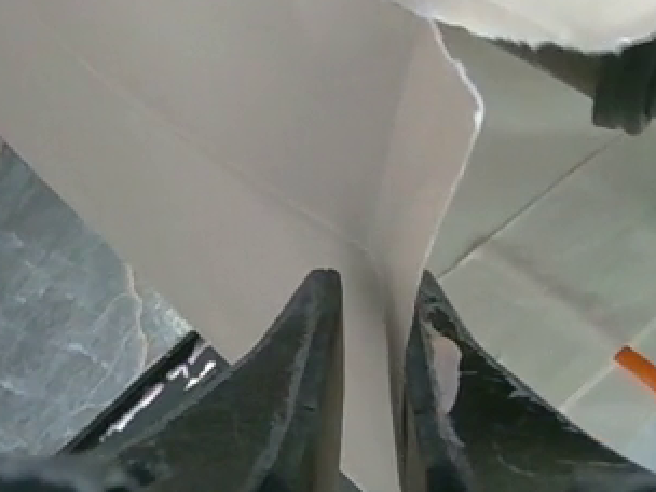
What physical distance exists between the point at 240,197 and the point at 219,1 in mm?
38

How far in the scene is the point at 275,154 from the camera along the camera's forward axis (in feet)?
0.473

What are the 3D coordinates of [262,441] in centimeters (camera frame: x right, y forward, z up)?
(-0.5, 8.2, -1.7)

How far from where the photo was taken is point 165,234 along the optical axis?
192mm

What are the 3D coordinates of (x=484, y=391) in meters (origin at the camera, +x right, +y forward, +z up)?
(0.016, 0.093, -0.014)

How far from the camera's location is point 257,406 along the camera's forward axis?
0.296 ft

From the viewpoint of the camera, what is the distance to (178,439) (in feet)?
0.271

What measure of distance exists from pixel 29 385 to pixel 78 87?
0.186 m

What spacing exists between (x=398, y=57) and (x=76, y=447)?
0.283 m

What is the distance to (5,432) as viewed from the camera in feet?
1.121

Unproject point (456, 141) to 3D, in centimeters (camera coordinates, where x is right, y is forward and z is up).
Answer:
(1.5, 10.7, 1.2)

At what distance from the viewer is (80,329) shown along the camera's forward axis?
0.353 meters

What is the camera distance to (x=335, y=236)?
5.69 inches

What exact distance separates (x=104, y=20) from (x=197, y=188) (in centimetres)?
3.4

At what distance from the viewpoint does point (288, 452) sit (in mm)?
80

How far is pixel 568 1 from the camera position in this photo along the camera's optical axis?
0.300ft

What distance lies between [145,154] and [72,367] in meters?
0.194

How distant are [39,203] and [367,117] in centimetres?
24.7
